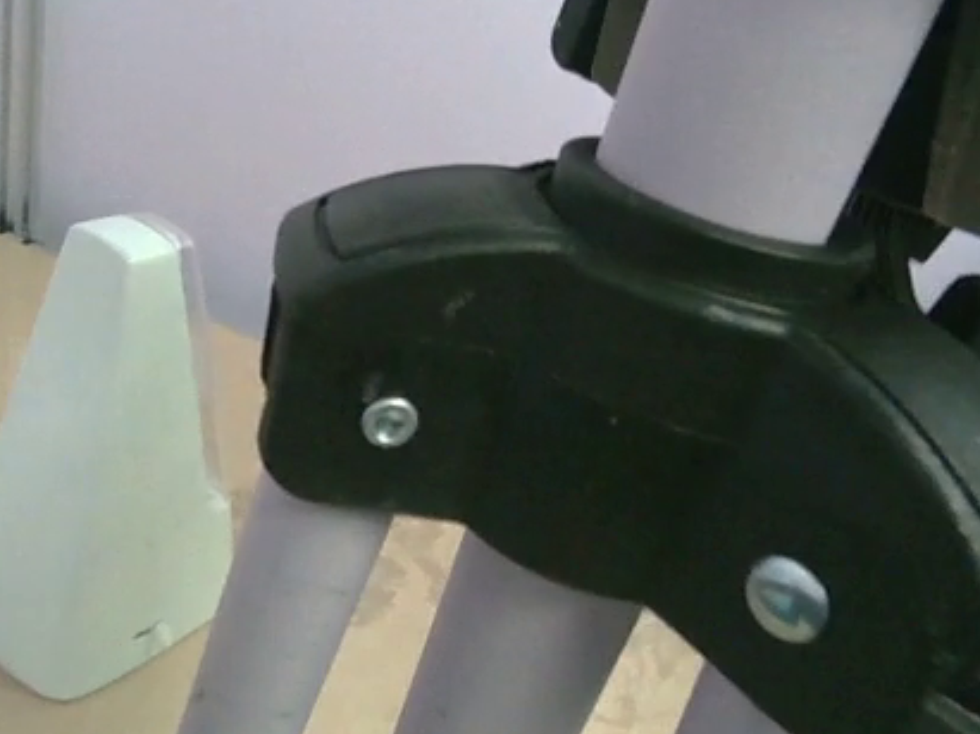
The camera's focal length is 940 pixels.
<question>If the image centre were the origin and the x-axis pointed left, would the metronome located at column 101, row 461's x value be positive or negative?</question>
<answer>positive</answer>
<question>After a 180-degree roll of the camera about its lens axis, is the black hub located at column 661, row 461 pictured to the right or left of the metronome located at column 101, row 461?</question>
<answer>left</answer>
<question>Would the metronome located at column 101, row 461 need a longer hook than the black hub located at column 661, row 461 to pull it in to the camera?</question>
<answer>yes</answer>
